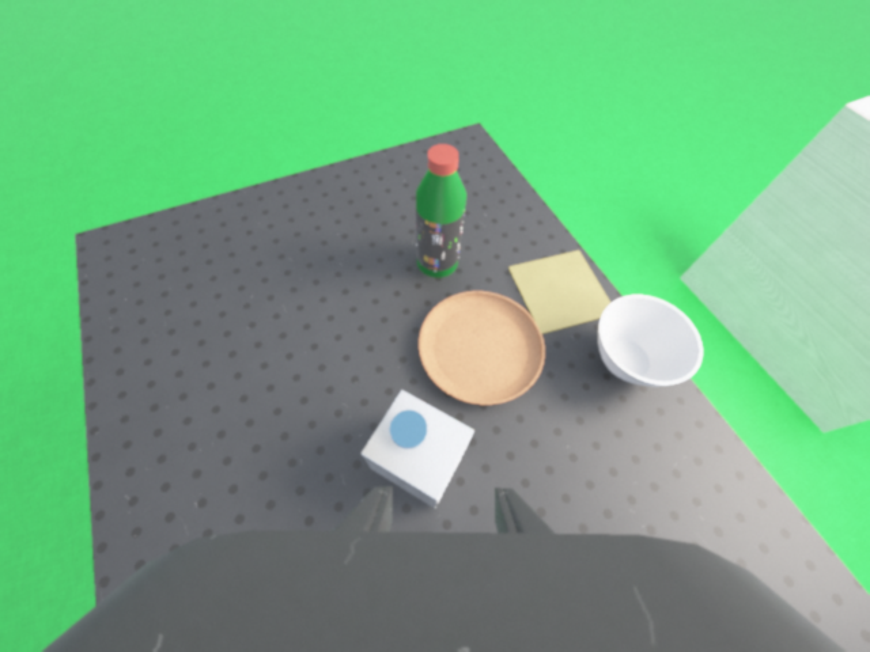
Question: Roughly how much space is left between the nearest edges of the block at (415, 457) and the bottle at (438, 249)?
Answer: 18.6 cm

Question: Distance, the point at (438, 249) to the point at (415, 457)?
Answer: 24.5 cm

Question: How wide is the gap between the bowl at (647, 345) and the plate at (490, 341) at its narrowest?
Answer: 5.8 cm

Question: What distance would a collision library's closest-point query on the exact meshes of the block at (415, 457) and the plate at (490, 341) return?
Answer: 4.0 cm

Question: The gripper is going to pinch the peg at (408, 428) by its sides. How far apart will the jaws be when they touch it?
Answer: 3.3 cm

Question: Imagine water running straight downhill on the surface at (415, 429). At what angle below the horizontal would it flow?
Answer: 0°

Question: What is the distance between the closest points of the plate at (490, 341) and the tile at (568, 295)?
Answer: 0.9 cm

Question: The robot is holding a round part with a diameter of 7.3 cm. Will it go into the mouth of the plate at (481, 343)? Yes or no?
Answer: Yes

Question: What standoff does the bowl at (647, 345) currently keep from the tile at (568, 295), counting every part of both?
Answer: 2.6 cm

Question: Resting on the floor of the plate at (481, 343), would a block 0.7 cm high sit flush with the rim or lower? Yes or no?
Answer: Yes

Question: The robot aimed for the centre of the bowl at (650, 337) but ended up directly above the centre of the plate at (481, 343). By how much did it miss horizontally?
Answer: 17.4 cm

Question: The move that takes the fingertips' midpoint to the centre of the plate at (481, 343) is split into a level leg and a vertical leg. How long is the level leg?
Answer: 20.5 cm

